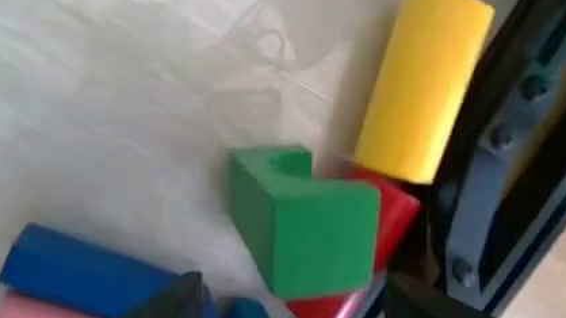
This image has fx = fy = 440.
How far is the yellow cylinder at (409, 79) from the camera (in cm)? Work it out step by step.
Actual size ~ 3.0 cm
Edge pixels: (381, 70), (462, 97)
Apparent size = sqrt((462 - 381)**2 + (97 - 70)**2) = 85 px
Distance from the camera = focal length * actual size / apparent size = 440 * 3.0 / 85 = 15.5 cm
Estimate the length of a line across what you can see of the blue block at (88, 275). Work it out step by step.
Actual size ~ 2.4 cm
Edge pixels: (77, 309), (98, 247)
Apparent size = sqrt((98 - 77)**2 + (309 - 247)**2) = 65 px
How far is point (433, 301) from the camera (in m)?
0.09
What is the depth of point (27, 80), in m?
0.14
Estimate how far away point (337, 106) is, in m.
0.17
